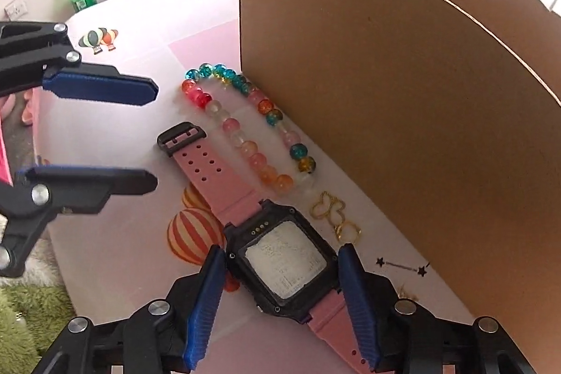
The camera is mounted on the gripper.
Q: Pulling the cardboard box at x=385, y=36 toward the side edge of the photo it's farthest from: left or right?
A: left
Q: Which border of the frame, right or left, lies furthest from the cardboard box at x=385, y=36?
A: left
